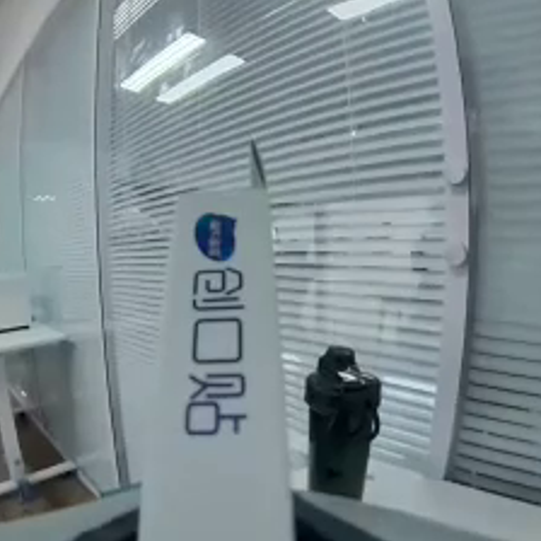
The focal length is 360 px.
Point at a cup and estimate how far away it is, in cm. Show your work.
Pixel: (344, 419)
Edge pixels: (307, 422), (380, 422)
Size in the image = 380 − 307 = 73 px
Real size ≈ 8.2 cm
Depth = focal length × real size ÷ size in the image = 360 × 8.2 ÷ 73 = 40.4 cm
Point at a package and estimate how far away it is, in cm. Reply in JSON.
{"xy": [213, 423], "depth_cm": 8.7}
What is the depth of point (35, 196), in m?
1.81
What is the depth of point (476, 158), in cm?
40.6
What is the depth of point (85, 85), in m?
1.24
